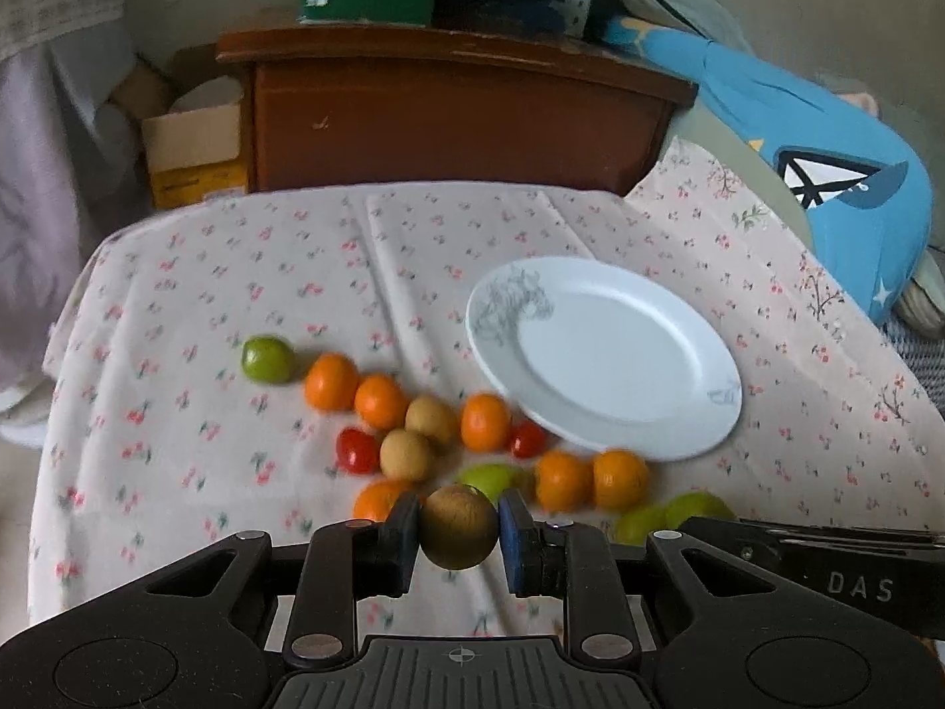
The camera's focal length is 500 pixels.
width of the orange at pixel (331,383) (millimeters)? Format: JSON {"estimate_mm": 27}
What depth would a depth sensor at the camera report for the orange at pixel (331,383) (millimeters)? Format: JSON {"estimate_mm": 251}
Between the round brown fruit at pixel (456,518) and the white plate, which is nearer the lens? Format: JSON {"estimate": "round brown fruit"}
